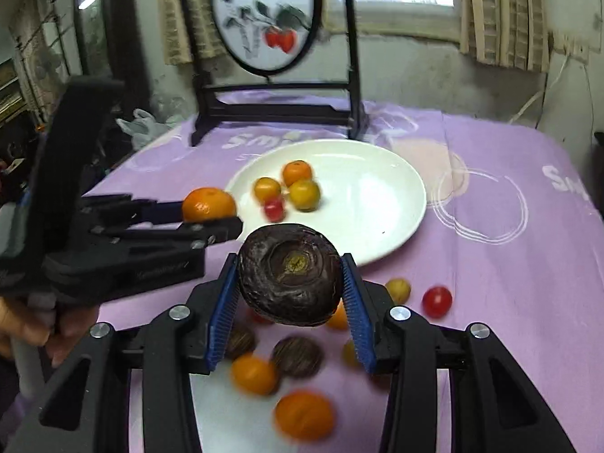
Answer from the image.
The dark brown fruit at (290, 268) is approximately 4.1 cm in width.
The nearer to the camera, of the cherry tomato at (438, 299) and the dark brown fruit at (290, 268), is the dark brown fruit.
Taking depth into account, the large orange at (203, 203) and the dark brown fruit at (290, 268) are 11.2 cm apart.
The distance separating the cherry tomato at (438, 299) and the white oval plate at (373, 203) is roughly 16.3 cm.
